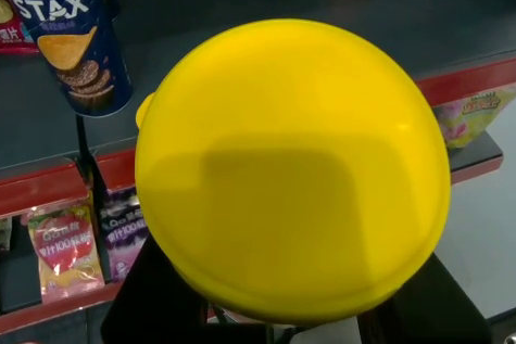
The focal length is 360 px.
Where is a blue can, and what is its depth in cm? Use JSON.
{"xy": [58, 1], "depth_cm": 24.4}
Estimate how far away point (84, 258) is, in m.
0.669
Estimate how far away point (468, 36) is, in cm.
45.3
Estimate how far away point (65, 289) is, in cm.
65.0
